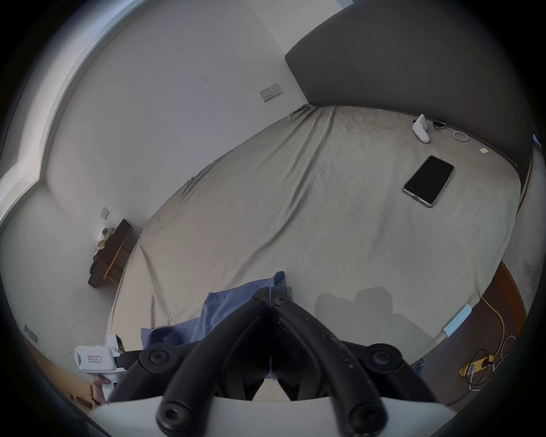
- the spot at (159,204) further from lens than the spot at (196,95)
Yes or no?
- Yes.
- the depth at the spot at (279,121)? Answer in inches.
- It's about 45.8 inches away.
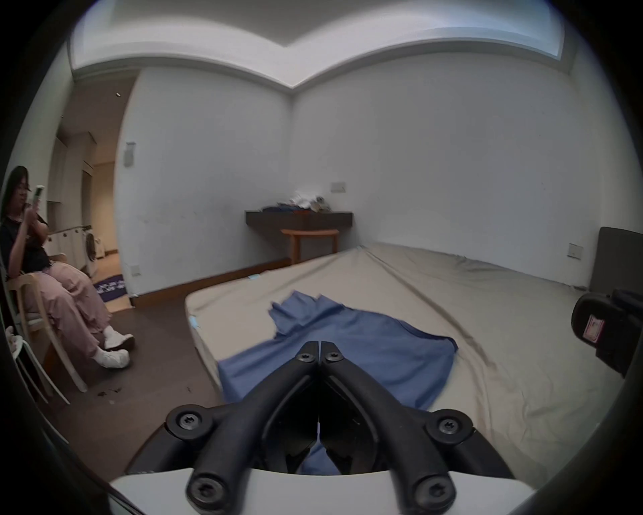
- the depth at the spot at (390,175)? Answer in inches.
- It's about 56.5 inches away.
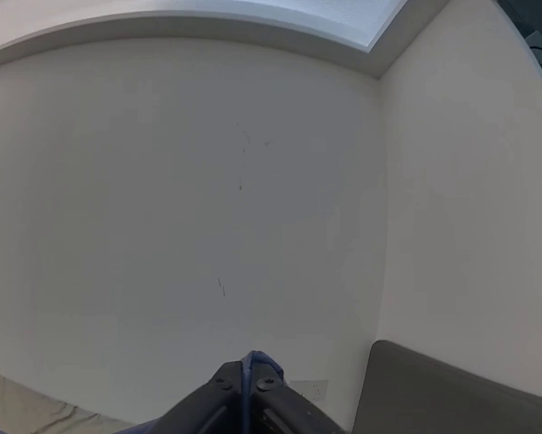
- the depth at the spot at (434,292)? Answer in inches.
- It's about 28.6 inches away.
